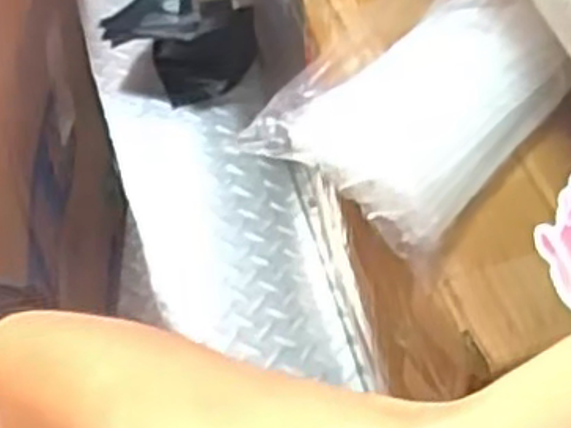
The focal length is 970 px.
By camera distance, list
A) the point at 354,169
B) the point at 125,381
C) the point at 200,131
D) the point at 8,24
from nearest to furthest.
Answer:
the point at 125,381 → the point at 354,169 → the point at 8,24 → the point at 200,131

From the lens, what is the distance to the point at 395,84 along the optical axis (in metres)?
0.51

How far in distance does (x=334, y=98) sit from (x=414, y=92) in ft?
0.14

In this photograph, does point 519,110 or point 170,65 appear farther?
point 170,65

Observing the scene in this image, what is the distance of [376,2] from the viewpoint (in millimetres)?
582

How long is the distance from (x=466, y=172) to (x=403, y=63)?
0.08m

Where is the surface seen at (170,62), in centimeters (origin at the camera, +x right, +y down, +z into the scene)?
(-17.5, -23.3, 150.0)

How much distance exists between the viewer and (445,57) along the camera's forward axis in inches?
19.86

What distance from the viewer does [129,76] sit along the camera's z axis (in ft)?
4.99

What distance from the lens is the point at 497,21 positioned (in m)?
0.51

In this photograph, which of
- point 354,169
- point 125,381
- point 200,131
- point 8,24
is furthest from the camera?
point 200,131

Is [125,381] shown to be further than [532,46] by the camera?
No

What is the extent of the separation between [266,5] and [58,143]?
19.45 inches

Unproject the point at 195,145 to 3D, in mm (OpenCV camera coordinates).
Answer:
(-135, -104, 1484)

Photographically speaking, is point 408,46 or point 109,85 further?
point 109,85

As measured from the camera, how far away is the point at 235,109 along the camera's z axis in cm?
147.7

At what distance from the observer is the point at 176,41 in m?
1.48

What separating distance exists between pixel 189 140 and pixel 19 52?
68.3 centimetres

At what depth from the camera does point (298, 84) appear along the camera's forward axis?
0.50 m

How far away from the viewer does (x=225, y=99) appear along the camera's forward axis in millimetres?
1483

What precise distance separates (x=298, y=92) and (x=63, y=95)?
0.59 metres

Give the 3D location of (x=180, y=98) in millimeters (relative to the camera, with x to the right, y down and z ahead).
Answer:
(-160, -176, 1490)

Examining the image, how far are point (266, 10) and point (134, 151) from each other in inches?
12.34
